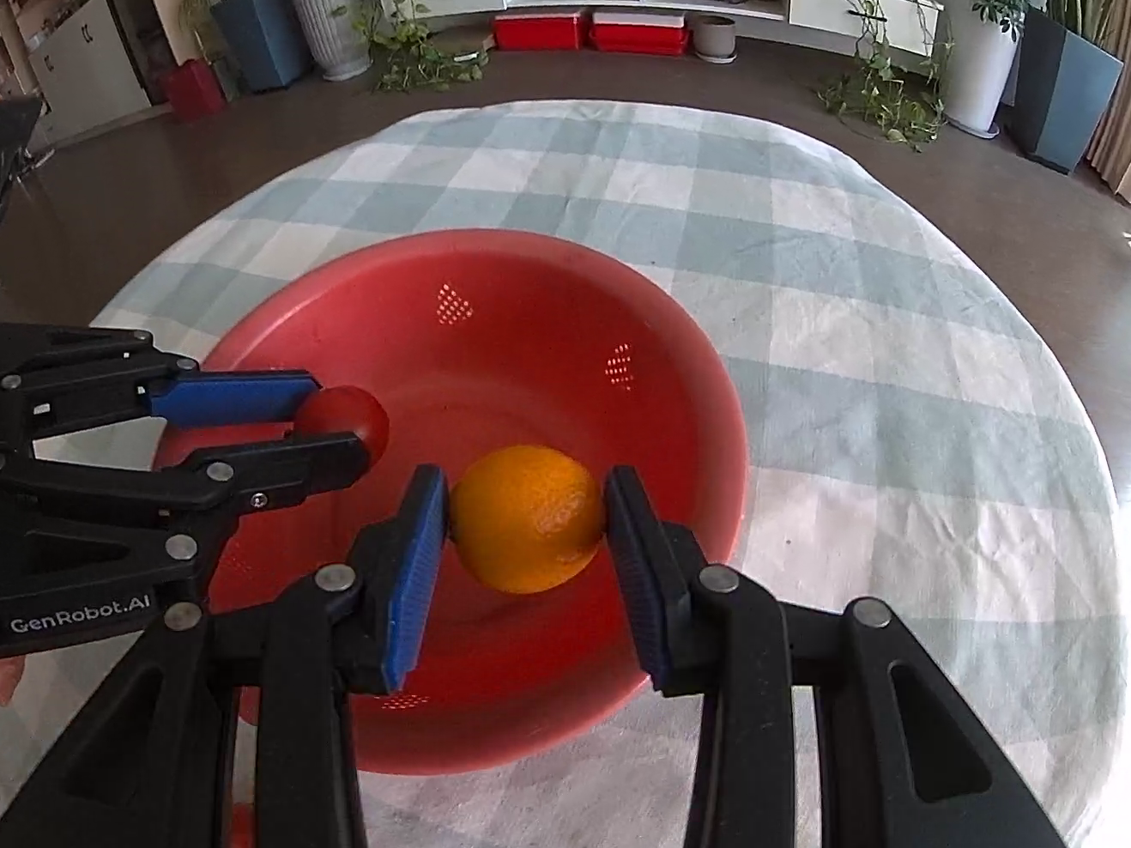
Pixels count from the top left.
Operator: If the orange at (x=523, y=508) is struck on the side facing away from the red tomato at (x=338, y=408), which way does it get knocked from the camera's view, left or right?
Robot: left
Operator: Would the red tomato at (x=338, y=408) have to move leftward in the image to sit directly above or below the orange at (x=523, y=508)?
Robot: no
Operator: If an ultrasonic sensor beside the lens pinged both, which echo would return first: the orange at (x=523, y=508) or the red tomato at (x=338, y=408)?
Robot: the orange
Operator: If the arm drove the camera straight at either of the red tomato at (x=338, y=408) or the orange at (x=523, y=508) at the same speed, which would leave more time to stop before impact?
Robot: the red tomato
